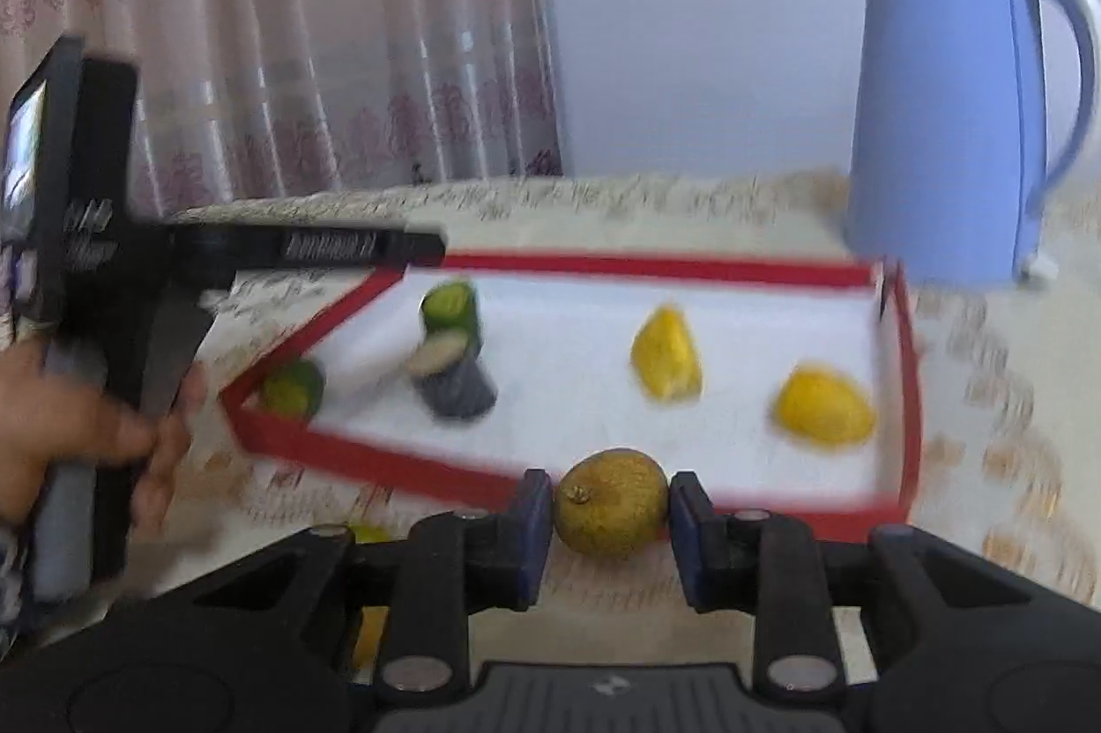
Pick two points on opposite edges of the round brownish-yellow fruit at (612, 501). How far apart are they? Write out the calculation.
Real span: about 2.3 cm
Edge pixels: (612, 449), (612, 560)
Apparent span = 560 - 449 = 111 px
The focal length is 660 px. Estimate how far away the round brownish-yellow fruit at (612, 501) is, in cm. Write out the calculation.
Distance from the camera = focal length * real span / apparent span = 660 * 2.3 / 111 = 13.7 cm
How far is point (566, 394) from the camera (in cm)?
32.9
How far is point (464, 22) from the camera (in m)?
1.251
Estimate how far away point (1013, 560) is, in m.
0.200
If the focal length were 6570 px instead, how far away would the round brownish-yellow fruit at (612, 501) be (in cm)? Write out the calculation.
Distance from the camera = focal length * real span / apparent span = 6570 * 2.3 / 111 = 136.1 cm
